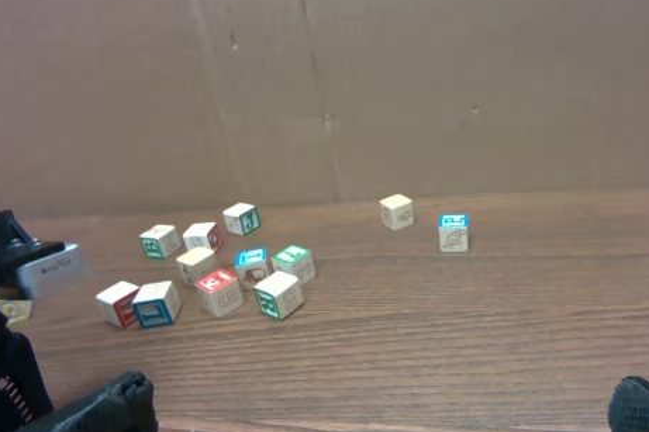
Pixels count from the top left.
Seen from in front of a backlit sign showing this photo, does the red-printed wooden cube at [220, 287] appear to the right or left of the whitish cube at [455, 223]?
left
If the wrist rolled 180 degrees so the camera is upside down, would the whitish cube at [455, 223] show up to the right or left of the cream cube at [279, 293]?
left
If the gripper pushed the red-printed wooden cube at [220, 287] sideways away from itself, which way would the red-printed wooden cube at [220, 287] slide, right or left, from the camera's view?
left
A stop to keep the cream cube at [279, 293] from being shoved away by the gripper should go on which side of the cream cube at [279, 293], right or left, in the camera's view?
left
